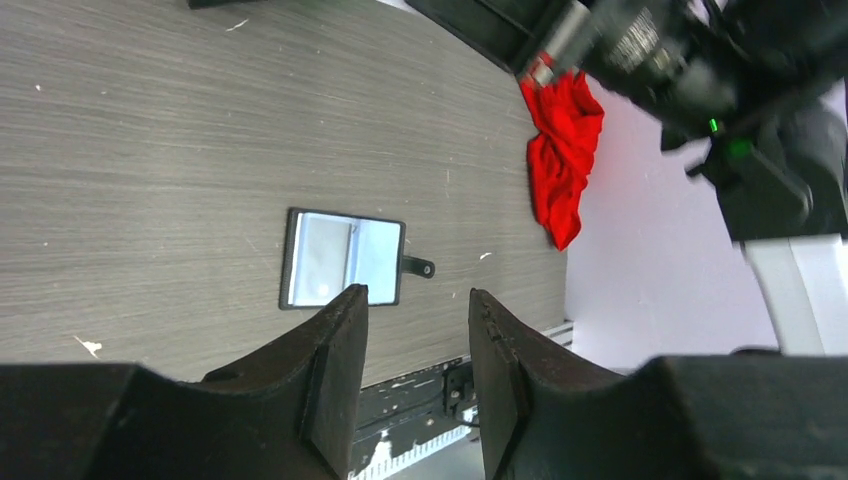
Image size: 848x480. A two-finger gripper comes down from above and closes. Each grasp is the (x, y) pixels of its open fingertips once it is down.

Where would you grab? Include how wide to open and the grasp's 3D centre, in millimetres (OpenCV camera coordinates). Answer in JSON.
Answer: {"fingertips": [[406, 245], [422, 286]], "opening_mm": 63, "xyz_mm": [-11, 30, 548]}

